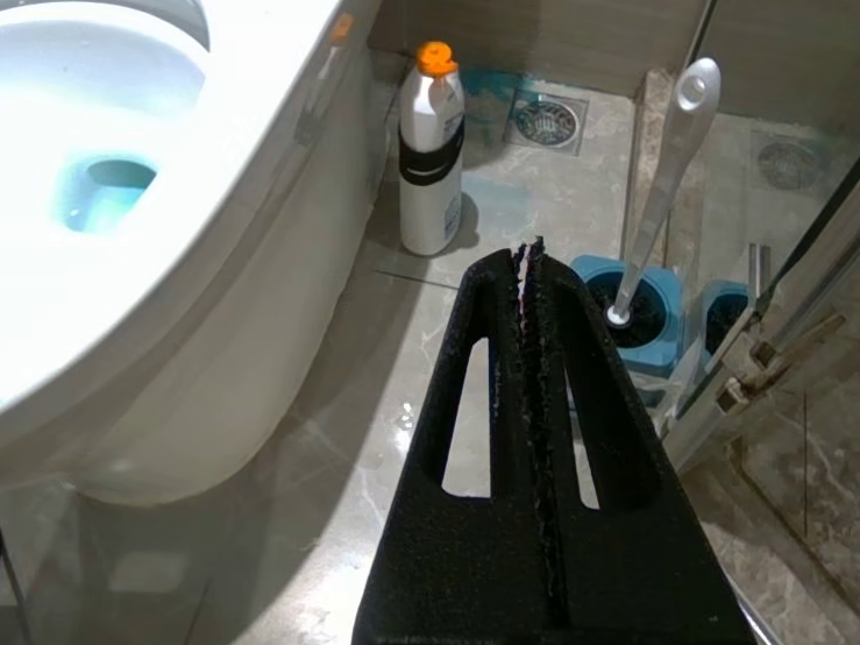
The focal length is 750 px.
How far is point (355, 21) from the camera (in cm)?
52.2
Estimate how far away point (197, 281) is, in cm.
42.1
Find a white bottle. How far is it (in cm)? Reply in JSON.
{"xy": [433, 100], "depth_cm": 68.4}
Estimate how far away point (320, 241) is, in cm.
75.8
